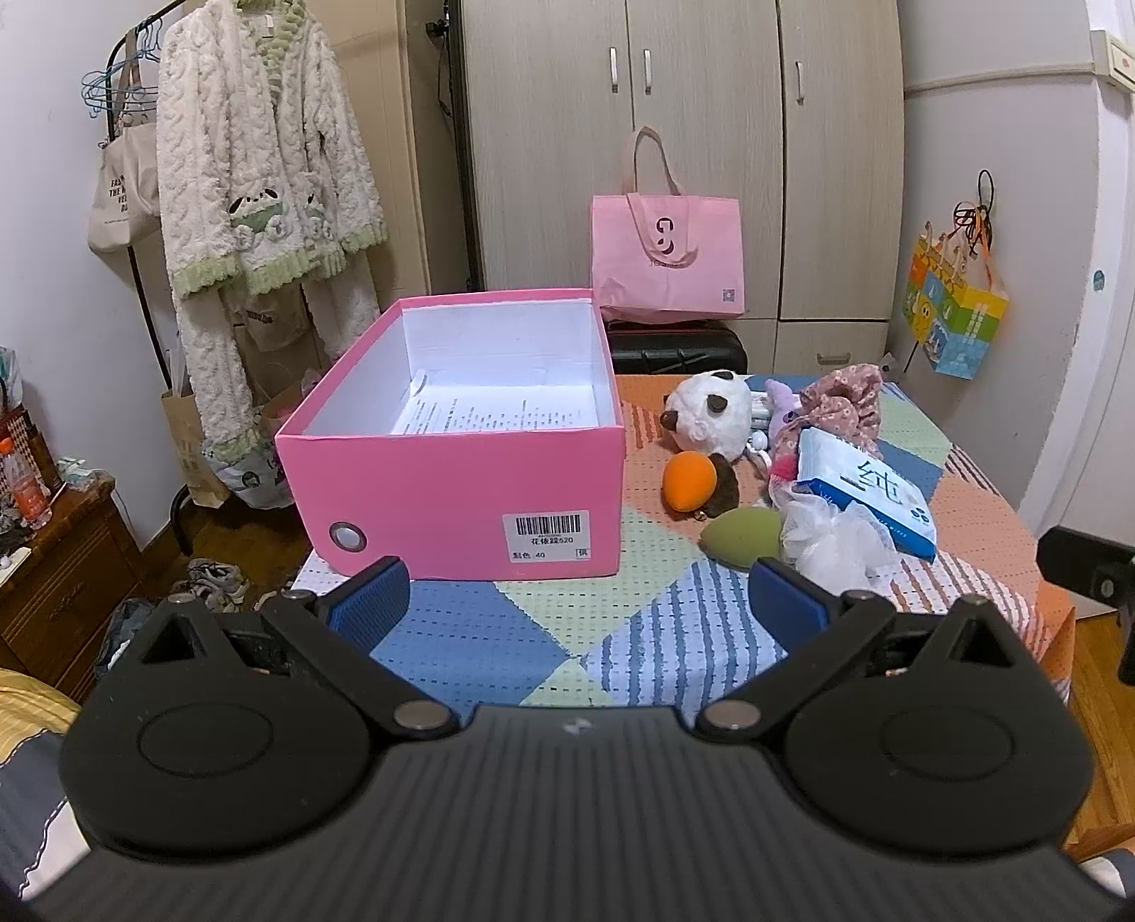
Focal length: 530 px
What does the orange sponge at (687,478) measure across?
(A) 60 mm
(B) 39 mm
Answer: (B) 39 mm
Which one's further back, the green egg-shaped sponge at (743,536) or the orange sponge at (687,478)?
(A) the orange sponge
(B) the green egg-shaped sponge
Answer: (A) the orange sponge
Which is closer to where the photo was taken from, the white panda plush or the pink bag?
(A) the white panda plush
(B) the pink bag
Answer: (A) the white panda plush
